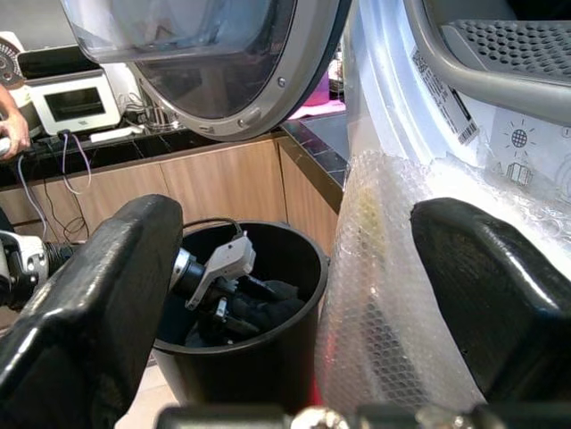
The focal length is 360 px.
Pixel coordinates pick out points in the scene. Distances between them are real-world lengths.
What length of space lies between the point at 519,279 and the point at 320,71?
0.325 metres

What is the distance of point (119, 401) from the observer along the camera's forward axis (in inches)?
2.68

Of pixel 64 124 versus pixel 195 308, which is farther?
pixel 64 124

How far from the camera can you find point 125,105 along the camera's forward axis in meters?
1.217

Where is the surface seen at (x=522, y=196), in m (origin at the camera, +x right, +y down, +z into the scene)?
(0.131, -0.008, 0.198)

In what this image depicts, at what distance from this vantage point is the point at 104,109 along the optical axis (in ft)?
3.802

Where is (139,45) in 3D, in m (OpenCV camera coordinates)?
(-0.169, -0.191, 0.417)

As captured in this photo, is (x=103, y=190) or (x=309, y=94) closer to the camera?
(x=309, y=94)

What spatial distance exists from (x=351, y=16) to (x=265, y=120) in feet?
0.465

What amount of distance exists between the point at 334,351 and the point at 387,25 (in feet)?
1.084

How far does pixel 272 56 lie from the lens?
0.364m

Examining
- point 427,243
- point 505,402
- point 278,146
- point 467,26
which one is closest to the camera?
point 505,402

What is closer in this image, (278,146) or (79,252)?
(79,252)

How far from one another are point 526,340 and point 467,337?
17 mm

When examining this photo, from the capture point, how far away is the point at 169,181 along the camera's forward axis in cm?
118.2

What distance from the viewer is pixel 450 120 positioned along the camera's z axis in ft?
0.836

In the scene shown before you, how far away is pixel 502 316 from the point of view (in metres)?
0.065

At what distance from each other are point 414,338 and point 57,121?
1258mm

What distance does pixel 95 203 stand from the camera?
3.865ft

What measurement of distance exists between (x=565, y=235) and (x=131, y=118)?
125.7cm

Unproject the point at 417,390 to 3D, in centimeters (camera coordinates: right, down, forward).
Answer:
(11.8, 16.0, 31.8)

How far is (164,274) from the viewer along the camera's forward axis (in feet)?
0.278

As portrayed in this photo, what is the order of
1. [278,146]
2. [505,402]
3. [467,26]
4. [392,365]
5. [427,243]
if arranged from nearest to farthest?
1. [505,402]
2. [427,243]
3. [467,26]
4. [392,365]
5. [278,146]
